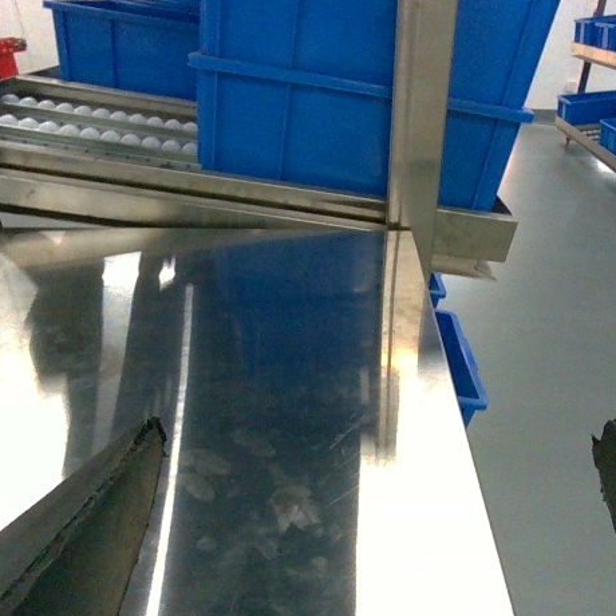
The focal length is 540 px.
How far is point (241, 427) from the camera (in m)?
0.40
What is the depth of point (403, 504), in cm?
34.2
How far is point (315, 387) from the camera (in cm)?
44.5
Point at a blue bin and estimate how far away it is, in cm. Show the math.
Position in the image: (481, 130)
Edges: (477, 209), (491, 105)
Size in pixels = sqrt((491 - 477)**2 + (209 - 105)**2) = 105 px
Actual size ~ 14.9 cm
Depth = focal length * actual size / size in pixels = 540 * 14.9 / 105 = 76.6 cm
